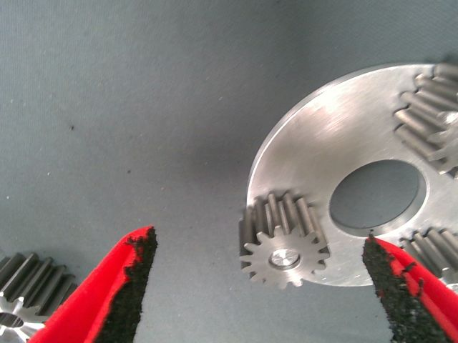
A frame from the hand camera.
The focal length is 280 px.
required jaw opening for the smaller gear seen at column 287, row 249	3.7 centimetres
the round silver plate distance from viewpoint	12.9 centimetres
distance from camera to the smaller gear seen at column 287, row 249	12.8 centimetres
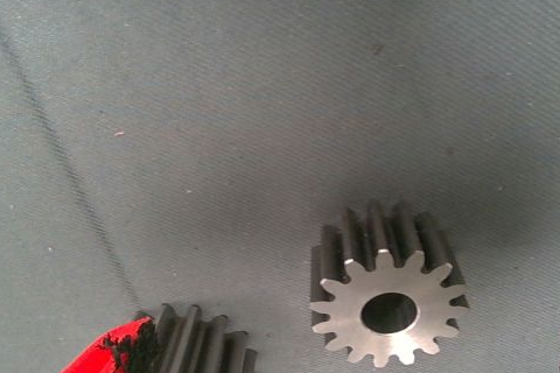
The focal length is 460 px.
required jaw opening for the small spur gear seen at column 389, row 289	4.0 centimetres
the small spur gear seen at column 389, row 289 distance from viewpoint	11.8 centimetres
